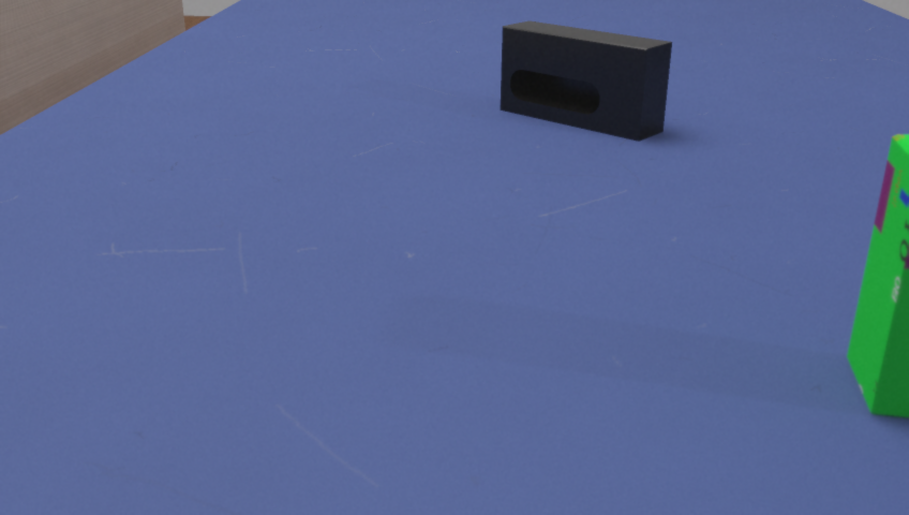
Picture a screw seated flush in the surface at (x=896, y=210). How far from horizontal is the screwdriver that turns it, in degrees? 0°
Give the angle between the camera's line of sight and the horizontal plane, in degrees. 24°
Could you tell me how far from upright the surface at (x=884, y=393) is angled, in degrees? 0°
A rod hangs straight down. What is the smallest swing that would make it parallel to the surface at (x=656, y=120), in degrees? 0°
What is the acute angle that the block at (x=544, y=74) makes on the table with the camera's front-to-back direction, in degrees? 49°
